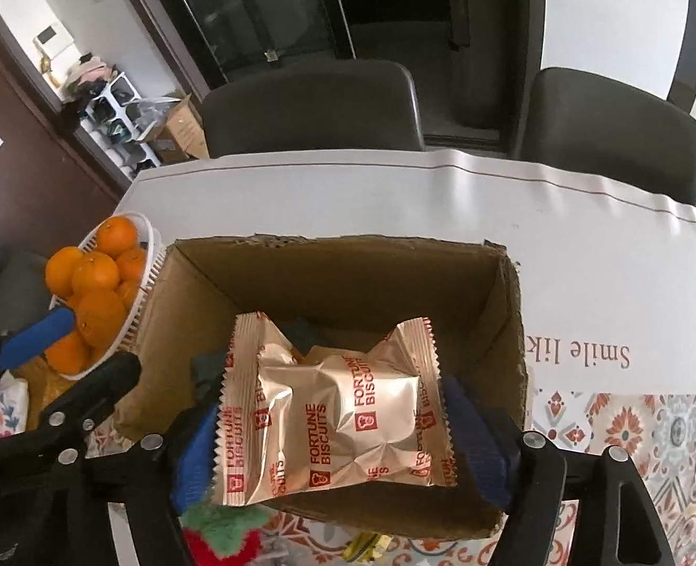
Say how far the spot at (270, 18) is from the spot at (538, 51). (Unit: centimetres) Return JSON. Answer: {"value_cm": 104.8}
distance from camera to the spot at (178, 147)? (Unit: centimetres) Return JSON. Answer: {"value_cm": 140.2}
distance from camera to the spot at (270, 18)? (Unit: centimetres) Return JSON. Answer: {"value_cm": 98.1}
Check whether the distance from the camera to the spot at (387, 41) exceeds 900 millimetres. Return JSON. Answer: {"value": true}
